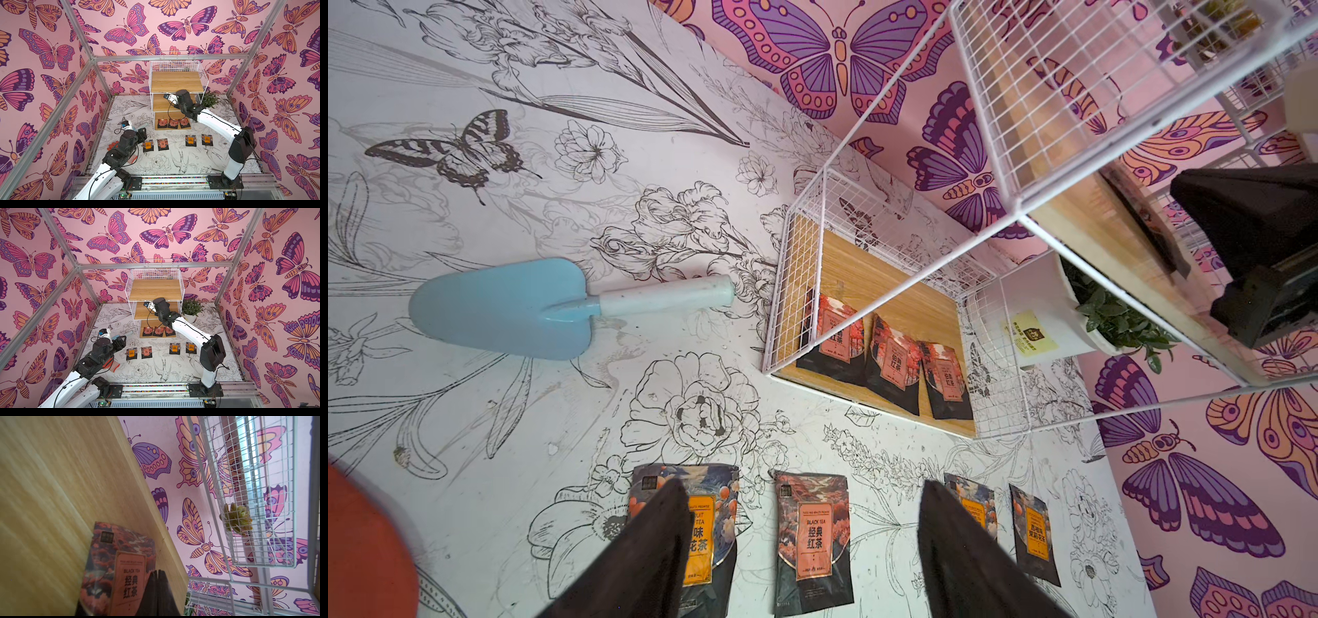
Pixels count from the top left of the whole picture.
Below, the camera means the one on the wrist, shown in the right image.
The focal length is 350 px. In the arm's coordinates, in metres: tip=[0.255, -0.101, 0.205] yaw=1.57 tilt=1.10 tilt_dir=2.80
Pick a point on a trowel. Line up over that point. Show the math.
Trowel: at (503, 307)
Spot straight below the gripper: (650, 511)
Error right in the image ≈ -0.117 m
Error up in the image ≈ 0.109 m
Image right, in the arm's axes = (cos(yaw), sin(yaw)) = (cos(1.57), sin(1.57)) = (0.001, 1.000)
Image up, in the arm's axes = (-sin(yaw), cos(yaw)) = (-1.000, 0.001)
Move = error right * image right + error up * image up = -0.117 * (0.001, 1.000) + 0.109 * (-1.000, 0.001) = (-0.109, -0.117) m
Goal = tip + move = (0.255, -0.101) + (-0.109, -0.117) = (0.146, -0.218) m
Distance to move = sqrt((-0.109)^2 + (-0.117)^2) = 0.160 m
Lined up before moving (within 0.02 m)? 0.160 >= 0.02, so no
